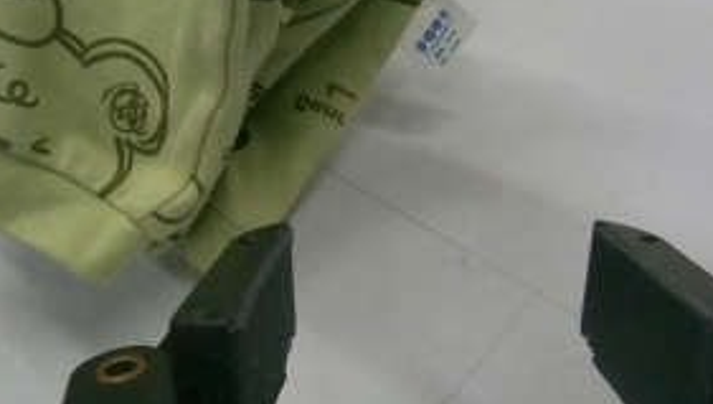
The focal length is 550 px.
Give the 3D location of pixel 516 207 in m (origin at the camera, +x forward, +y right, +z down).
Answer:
(0.192, 0.057, 0.002)

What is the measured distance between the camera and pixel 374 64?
0.662 feet

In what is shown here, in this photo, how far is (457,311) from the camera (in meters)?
0.170

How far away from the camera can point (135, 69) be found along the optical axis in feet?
0.553

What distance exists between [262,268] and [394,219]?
119mm

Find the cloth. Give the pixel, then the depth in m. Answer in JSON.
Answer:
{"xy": [92, 80], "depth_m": 0.171}

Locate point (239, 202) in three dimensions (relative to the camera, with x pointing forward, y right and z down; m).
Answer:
(0.205, -0.042, 0.000)

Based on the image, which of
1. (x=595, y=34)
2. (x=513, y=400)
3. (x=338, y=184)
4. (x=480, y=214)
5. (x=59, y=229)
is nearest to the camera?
(x=513, y=400)

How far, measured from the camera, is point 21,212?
17.5 cm

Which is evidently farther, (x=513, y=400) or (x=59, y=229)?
(x=59, y=229)

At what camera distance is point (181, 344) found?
2.73 inches

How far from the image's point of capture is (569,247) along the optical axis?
0.580ft

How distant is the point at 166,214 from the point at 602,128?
0.160m

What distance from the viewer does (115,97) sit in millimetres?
172

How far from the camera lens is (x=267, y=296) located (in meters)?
0.082

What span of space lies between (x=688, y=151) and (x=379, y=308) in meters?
0.126

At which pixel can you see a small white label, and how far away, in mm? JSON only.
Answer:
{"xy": [442, 31], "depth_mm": 233}

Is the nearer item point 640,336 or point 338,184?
point 640,336

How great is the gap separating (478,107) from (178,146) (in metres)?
0.123
